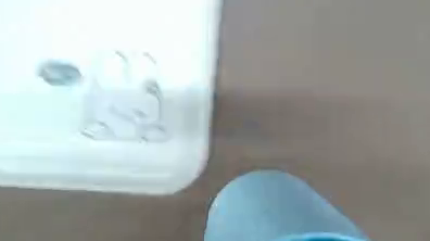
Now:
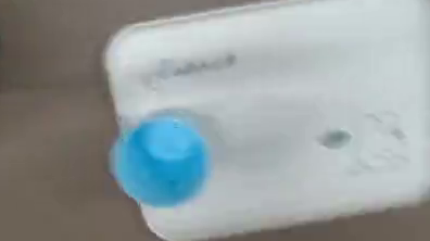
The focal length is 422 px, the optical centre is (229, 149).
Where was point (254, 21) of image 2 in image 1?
out of view
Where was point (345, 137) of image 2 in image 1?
[76, 75]
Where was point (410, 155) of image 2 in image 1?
[170, 127]
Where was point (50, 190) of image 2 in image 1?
out of view
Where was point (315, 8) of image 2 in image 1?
out of view
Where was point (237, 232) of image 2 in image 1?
out of view
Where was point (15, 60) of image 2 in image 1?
out of view
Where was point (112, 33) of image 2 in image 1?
out of view
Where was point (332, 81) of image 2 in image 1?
out of view
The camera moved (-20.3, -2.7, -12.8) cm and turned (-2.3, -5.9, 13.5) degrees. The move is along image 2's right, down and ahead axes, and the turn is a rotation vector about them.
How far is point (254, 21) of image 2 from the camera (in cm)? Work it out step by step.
In image 1: out of view, so can't triangulate
Depth by eye ~ 38.2 cm
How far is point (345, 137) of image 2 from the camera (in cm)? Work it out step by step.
In image 1: (76, 75)
Lens distortion: small
Corrected for the turn = (76, 75) rotated by (2.3, 5.9, -13.5) degrees = (108, 92)
Disparity in x = 108 - 345 = -237 px
Pixels from centre = 108 - 229 = -121 px
Depth = (focal length * move right - pixels from centre * move ahead) / disparity = (422 * (-20.3) - (-121) * (-12.8)) / (-237) = (-8566.6 - 1548.8) / (-237) = -10115.4 / (-237) = 42.7 cm
